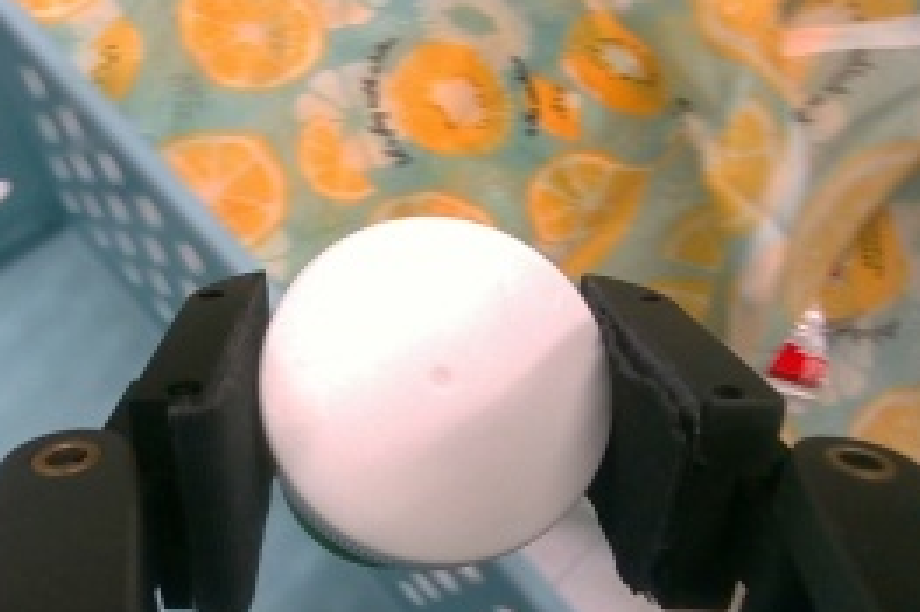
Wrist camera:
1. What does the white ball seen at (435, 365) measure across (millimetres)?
36 millimetres, roughly.
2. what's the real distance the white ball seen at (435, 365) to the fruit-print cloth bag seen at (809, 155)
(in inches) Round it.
Roughly 6 inches in a straight line.
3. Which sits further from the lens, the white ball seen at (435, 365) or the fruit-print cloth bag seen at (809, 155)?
That's the fruit-print cloth bag.
